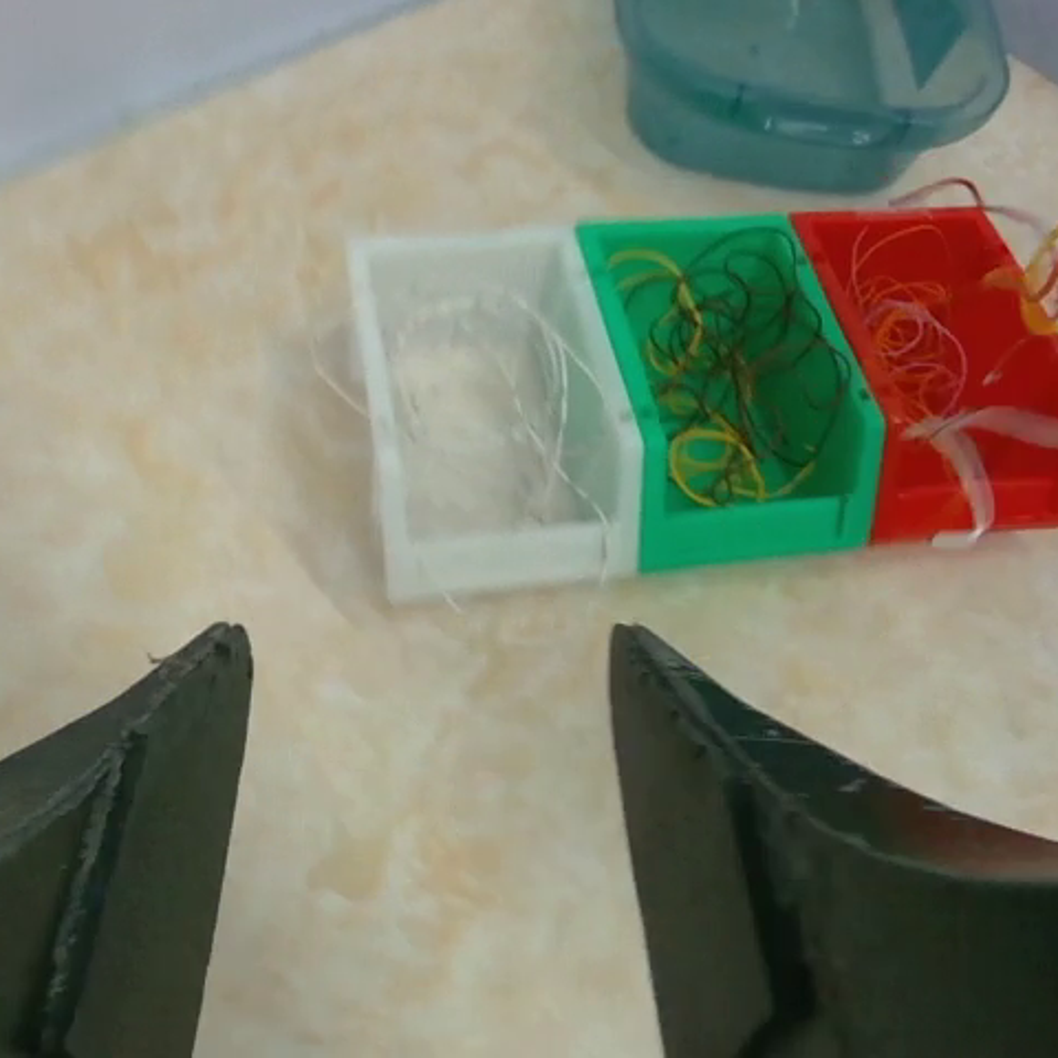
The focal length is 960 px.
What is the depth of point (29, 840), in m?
0.070
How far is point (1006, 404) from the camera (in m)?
0.507
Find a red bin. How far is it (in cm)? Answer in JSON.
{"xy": [1021, 474], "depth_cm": 50.2}
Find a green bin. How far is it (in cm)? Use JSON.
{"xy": [624, 232], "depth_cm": 49.6}
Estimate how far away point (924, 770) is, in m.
0.448
